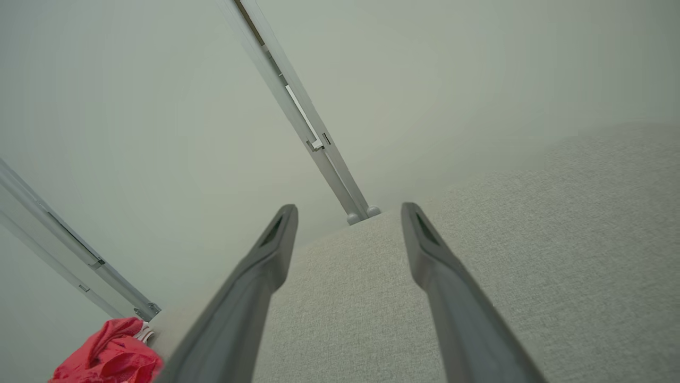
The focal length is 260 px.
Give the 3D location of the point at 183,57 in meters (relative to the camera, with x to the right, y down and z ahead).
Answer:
(-0.413, -0.346, 0.670)

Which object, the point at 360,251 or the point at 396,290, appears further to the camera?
the point at 360,251

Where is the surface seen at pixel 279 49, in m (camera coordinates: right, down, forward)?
(-0.151, -0.346, 0.638)

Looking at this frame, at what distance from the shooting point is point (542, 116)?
0.649 meters

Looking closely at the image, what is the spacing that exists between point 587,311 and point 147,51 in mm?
962

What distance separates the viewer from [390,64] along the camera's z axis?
0.632m

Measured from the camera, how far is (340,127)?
70.9 cm

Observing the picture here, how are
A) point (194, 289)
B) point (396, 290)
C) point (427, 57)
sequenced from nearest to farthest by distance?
point (396, 290) < point (427, 57) < point (194, 289)

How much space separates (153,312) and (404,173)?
3.911 ft

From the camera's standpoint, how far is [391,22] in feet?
1.949

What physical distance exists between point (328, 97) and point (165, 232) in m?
0.759

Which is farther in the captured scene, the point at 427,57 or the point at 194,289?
the point at 194,289

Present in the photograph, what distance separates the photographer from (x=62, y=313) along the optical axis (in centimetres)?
84.0

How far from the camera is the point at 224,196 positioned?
843mm

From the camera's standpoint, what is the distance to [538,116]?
0.649 m

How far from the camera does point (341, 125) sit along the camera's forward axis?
70.7cm

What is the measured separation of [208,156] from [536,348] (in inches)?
32.95

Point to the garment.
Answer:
(109, 354)
